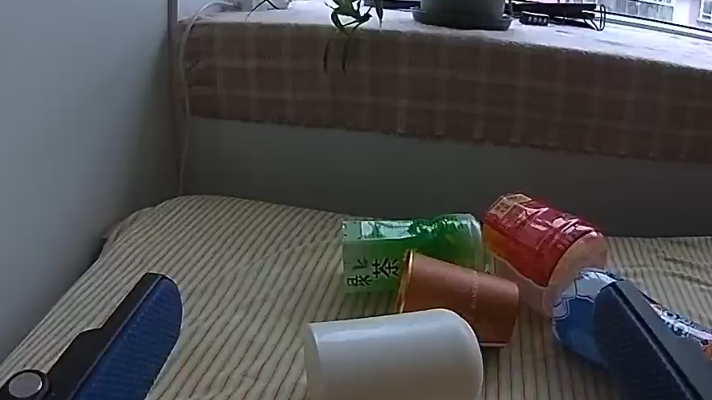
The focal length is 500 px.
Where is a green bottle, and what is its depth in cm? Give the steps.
Pixel: (378, 247)
Endpoints: (342, 256), (483, 250)
Span in the image = sqrt((483 - 342)^2 + (256 - 250)^2) = 141 px
Real span: about 11.4 cm
Distance = focal length * real span / span in the image = 500 * 11.4 / 141 = 40.4 cm
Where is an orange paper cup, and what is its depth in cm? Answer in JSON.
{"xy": [481, 298], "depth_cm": 32.7}
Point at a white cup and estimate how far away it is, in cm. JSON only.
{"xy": [391, 370], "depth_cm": 24.6}
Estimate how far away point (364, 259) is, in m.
0.387
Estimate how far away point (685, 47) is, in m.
0.741
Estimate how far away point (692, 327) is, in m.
0.269
